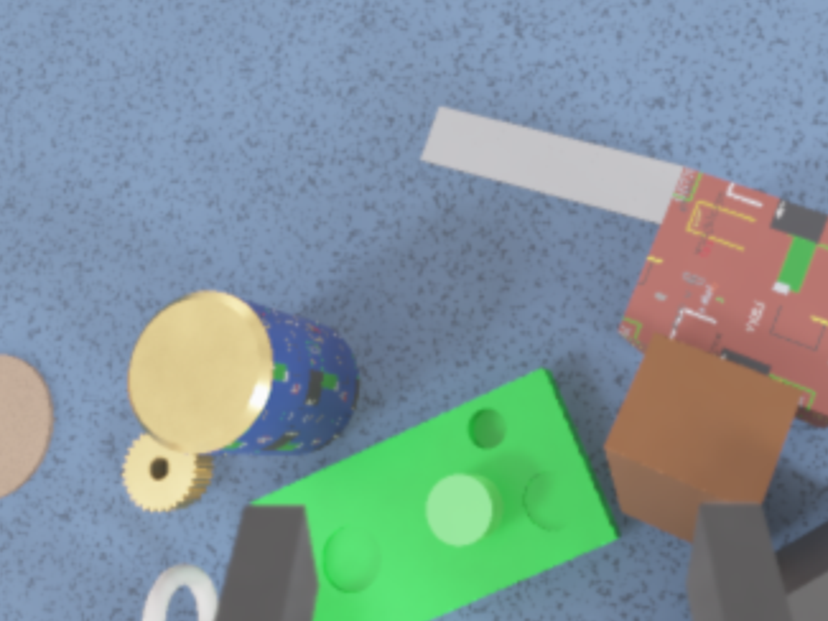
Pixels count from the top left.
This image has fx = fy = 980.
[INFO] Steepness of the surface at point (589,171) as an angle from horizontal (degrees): 0 deg
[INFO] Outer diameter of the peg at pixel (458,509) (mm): 33 mm
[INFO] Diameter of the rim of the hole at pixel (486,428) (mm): 21 mm
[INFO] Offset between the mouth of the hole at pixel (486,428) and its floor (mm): 12 mm
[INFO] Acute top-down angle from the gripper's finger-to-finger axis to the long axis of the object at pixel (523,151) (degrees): 19 deg
